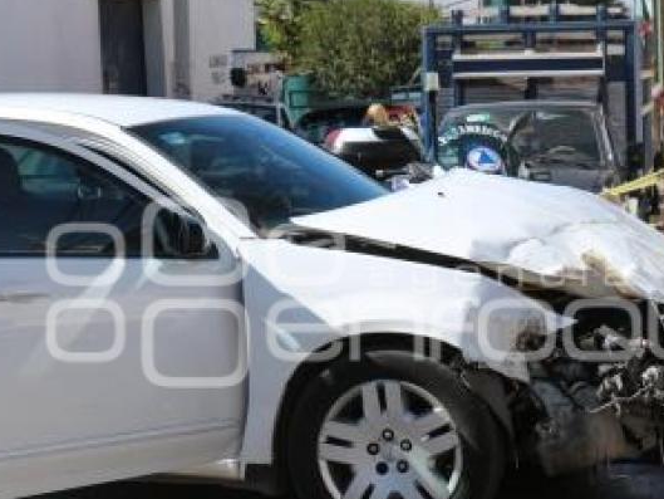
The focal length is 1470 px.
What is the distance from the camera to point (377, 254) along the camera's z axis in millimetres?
5457

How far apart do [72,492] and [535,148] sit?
7124 mm

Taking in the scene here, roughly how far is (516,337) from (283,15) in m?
54.6

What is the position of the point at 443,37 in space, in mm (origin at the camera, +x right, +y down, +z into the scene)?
(1258, -2386, 16610)

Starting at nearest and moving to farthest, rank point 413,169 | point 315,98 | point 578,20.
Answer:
point 413,169, point 578,20, point 315,98

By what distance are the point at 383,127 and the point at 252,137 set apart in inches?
267

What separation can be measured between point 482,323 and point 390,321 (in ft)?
1.09

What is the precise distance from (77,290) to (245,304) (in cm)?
62

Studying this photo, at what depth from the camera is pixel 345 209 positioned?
5901 millimetres

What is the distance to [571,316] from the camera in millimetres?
5467

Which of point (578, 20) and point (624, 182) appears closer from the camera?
point (624, 182)

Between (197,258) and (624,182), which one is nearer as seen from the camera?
(197,258)

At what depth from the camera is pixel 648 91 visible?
1841cm

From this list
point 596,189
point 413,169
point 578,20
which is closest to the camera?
point 413,169

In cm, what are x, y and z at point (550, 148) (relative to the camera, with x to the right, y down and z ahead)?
(191, -88, 1285)

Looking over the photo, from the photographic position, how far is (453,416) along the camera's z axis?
5.31 metres

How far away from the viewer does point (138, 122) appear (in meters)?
5.97

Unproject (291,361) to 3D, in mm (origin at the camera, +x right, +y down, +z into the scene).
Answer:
(-148, 411, 5421)

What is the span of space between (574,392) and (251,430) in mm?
1204

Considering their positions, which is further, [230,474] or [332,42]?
[332,42]

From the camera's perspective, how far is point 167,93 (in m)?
33.2

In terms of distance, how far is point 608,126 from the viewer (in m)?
13.3

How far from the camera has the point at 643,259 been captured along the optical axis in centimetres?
578
